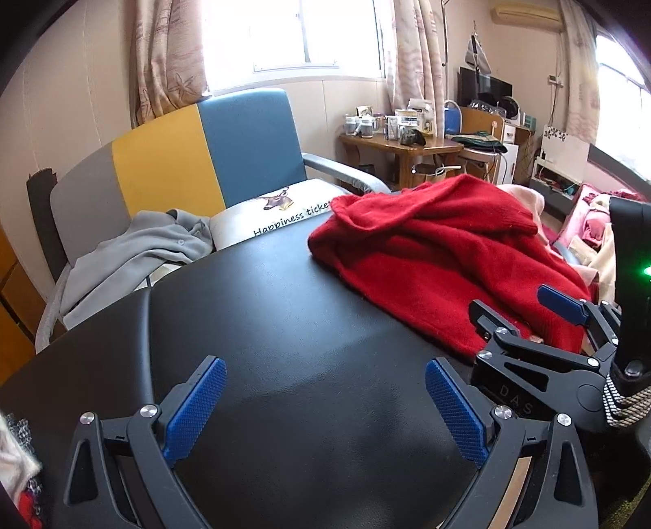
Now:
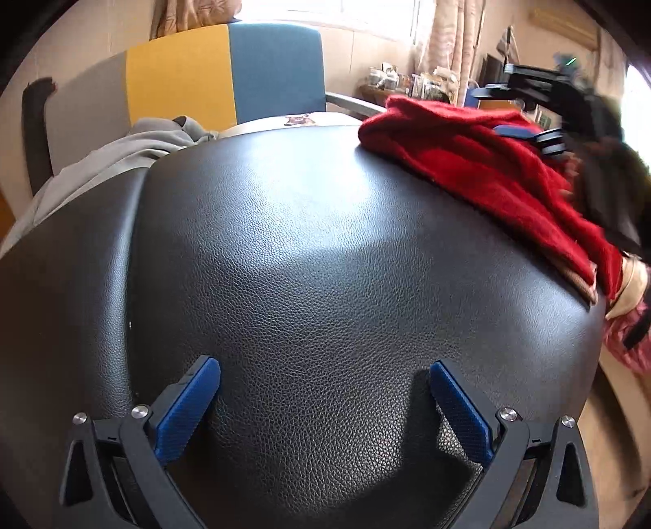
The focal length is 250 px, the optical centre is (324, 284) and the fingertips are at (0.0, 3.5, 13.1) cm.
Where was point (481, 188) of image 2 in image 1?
[407, 298]
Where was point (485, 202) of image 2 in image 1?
[408, 315]
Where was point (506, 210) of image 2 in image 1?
[426, 321]
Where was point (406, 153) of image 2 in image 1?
[343, 269]
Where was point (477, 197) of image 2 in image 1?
[402, 310]
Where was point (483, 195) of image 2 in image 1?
[408, 306]
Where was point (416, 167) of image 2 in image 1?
[351, 283]
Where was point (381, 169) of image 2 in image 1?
[327, 282]
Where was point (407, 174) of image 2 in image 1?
[346, 289]
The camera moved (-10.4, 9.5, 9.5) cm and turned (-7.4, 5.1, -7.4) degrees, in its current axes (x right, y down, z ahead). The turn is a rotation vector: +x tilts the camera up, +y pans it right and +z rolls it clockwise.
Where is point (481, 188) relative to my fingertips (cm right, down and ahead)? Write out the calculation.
Same point in image 1: (407, 298)
Lens distortion: too large to triangulate
Estimated depth: about 22.8 cm
Right of the camera: about 17.9 cm
Down from the camera: about -10.9 cm
Offset = (right, down, depth) - fingertips = (17.9, -10.9, 22.8) - (0.0, 3.5, 13.1) = (17.9, -14.4, 9.7) cm
Between the fingers? no
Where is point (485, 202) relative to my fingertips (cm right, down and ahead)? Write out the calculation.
Same point in image 1: (408, 315)
Lens distortion: too large to triangulate
Estimated depth: about 22.2 cm
Right of the camera: about 17.6 cm
Down from the camera: about -9.0 cm
Offset = (right, down, depth) - fingertips = (17.6, -9.0, 22.2) - (0.0, 3.5, 13.1) = (17.6, -12.5, 9.1) cm
Between the fingers? no
